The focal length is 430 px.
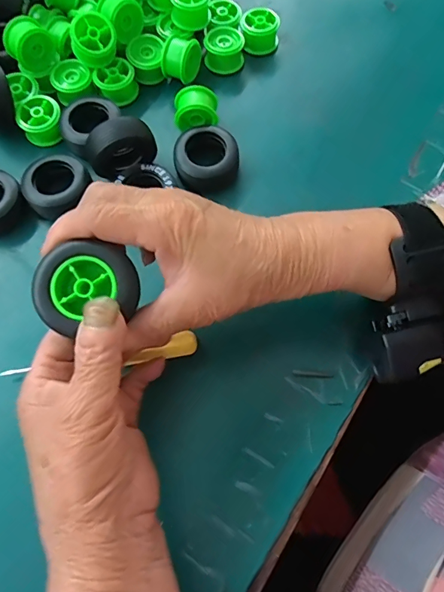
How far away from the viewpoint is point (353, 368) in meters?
0.278

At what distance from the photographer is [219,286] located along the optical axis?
211 millimetres

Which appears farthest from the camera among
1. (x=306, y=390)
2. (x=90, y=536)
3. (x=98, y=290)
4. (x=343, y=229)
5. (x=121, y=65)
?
(x=121, y=65)

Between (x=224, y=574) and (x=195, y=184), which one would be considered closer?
(x=224, y=574)

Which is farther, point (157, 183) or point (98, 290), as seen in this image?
point (157, 183)

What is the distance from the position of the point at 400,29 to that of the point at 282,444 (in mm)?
376

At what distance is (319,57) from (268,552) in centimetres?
39.2

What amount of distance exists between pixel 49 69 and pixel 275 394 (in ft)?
1.055

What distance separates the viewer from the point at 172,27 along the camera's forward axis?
36.6cm

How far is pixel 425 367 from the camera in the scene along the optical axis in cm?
24.8

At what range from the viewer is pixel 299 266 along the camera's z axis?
221 millimetres

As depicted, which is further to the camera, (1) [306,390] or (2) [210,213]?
(1) [306,390]

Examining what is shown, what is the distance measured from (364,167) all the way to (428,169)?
0.161 ft

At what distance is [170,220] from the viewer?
204 mm

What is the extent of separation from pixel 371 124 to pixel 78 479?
1.082 feet

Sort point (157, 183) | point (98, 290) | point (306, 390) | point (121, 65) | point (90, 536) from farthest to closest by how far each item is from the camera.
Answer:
point (121, 65) > point (157, 183) > point (306, 390) > point (98, 290) > point (90, 536)

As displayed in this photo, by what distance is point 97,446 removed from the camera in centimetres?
17.8

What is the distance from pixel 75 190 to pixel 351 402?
24.1 centimetres

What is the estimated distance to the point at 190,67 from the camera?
0.357 metres

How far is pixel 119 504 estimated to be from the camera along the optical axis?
0.615 ft

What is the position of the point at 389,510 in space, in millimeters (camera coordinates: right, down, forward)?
(120, 154, 307)

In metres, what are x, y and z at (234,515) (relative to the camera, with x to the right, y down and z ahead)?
(0.007, 0.127, 0.247)

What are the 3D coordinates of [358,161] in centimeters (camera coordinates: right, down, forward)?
(10.7, -10.5, 33.7)
